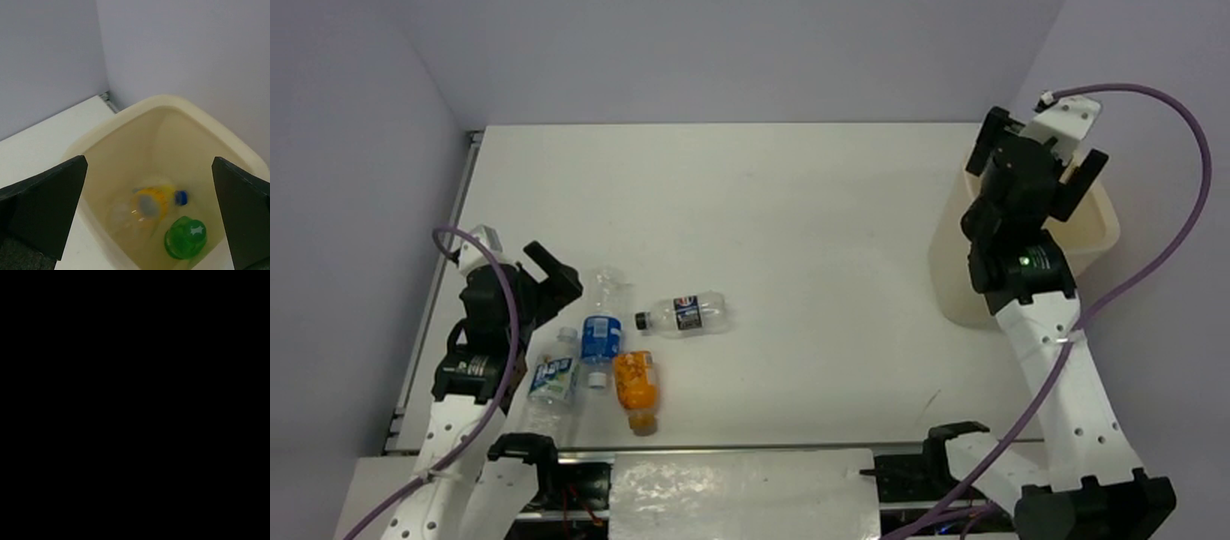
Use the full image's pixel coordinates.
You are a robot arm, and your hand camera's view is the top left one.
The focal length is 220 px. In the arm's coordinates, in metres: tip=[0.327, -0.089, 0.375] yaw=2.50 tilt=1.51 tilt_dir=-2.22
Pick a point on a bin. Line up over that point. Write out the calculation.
Bin: pixel (242, 146)
Where the gripper would land: (151, 249)
Gap right in the image ≈ 0.115 m
Gap up in the image ≈ 0.081 m
Image right, in the arm's axes = (cos(yaw), sin(yaw)) = (cos(2.50), sin(2.50)) = (-0.801, 0.598)
Image up, in the arm's axes = (-sin(yaw), cos(yaw)) = (-0.598, -0.801)
Move = gap right × image right + gap up × image up = 0.115 × (-0.801, 0.598) + 0.081 × (-0.598, -0.801) = (-0.141, 0.004) m
Target = tip + move = (0.327, -0.089) + (-0.141, 0.004) = (0.186, -0.085) m
Distance to move = √((-0.141)² + 0.004²) = 0.141 m
Lined up to begin with (within 0.02 m)? 0.141 ≥ 0.02, so no
